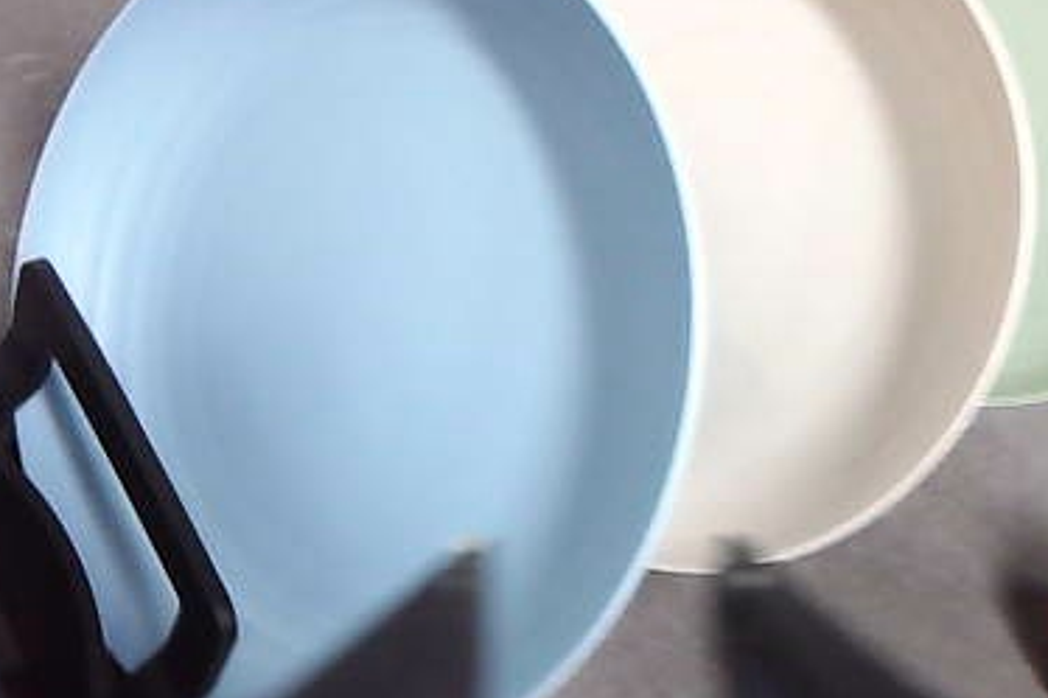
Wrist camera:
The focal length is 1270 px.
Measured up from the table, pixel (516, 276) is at 125mm.
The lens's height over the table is 334mm.
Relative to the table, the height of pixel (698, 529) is 52mm.
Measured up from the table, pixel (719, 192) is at 101mm.
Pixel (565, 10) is 179mm above the table.
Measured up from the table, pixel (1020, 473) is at 0mm.
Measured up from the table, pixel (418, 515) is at 81mm.
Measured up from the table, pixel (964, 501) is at 0mm.
